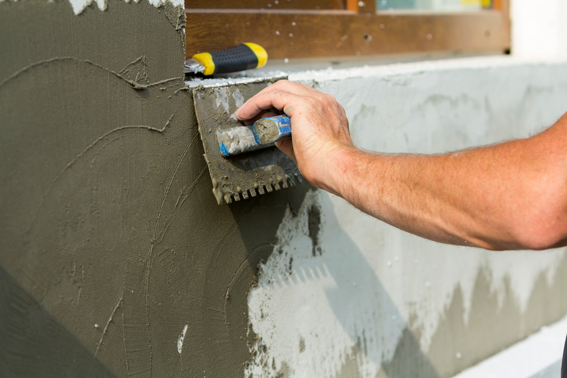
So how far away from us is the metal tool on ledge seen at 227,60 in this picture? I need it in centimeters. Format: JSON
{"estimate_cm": 92.9}
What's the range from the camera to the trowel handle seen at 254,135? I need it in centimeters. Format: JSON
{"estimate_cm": 85.5}
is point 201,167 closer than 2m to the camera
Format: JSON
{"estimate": true}
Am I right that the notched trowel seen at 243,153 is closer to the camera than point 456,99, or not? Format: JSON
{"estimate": true}
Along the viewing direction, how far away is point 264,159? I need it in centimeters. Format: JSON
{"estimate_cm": 89.3}
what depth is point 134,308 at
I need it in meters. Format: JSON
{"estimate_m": 0.816}
